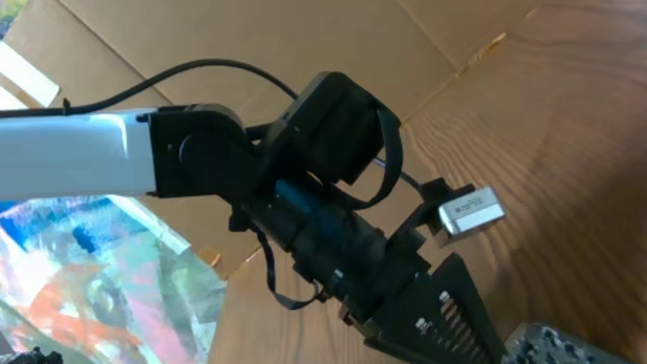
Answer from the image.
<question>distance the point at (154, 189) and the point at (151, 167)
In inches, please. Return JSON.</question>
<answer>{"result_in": 0.6}</answer>
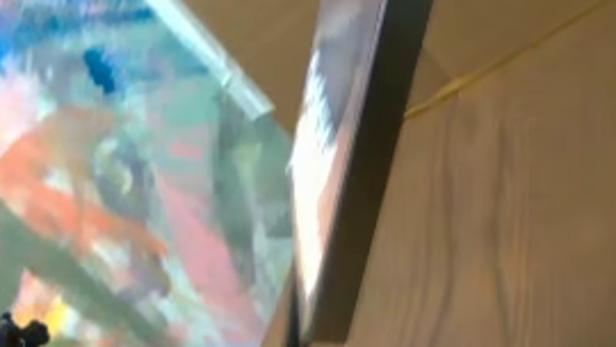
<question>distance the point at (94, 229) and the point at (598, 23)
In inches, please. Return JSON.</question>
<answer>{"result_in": 30.2}</answer>
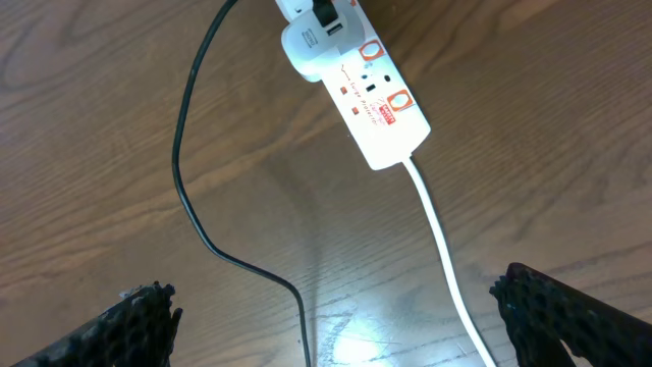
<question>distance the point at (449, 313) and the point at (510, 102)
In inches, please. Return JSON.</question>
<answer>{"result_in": 8.1}</answer>
